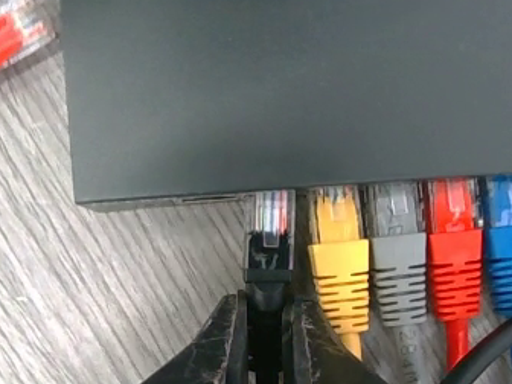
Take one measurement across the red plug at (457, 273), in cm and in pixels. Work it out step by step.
Physical size ≈ 1.3 cm
Edge pixels: (428, 275), (480, 273)
Apparent size = √((480 - 428)² + (275 - 273)²) = 52 px
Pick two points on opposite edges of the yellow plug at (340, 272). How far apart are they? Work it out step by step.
Physical size ≈ 1.3 cm
Edge pixels: (314, 272), (368, 272)
Apparent size = 368 - 314 = 54 px
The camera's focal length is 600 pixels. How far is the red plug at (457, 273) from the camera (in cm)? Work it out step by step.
Depth = focal length × physical size / apparent size = 600 × 1.3 / 52 = 15.0 cm
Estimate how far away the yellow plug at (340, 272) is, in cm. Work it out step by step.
Depth = focal length × physical size / apparent size = 600 × 1.3 / 54 = 14.4 cm
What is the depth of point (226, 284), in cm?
15.3
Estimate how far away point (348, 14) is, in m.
0.13
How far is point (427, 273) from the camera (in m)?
0.15
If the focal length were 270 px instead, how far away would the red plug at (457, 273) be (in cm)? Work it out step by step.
Depth = focal length × physical size / apparent size = 270 × 1.3 / 52 = 6.8 cm
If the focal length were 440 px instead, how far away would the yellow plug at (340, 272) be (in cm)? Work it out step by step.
Depth = focal length × physical size / apparent size = 440 × 1.3 / 54 = 10.6 cm
